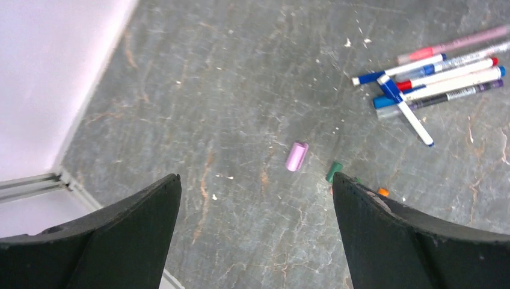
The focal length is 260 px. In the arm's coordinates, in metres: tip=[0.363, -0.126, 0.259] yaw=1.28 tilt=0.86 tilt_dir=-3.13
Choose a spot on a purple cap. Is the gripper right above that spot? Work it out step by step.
Purple cap: pixel (300, 147)
Spot straight below the gripper: (313, 145)
Gap right in the image ~ -0.015 m
Gap up in the image ~ -0.001 m
Image right, in the arm's axes = (cos(yaw), sin(yaw)) = (cos(1.28), sin(1.28)) = (0.287, 0.958)
Image up, in the arm's axes = (-sin(yaw), cos(yaw)) = (-0.958, 0.287)
Move = gap right * image right + gap up * image up = -0.015 * (0.287, 0.958) + (-0.001) * (-0.958, 0.287) = (-0.003, -0.015) m
Target = tip + move = (0.363, -0.126) + (-0.003, -0.015) = (0.360, -0.141) m
Distance to move = sqrt((-0.003)**2 + (-0.015)**2) = 0.015 m
Lined up (within 0.02 m)? 0.015 < 0.02, so yes
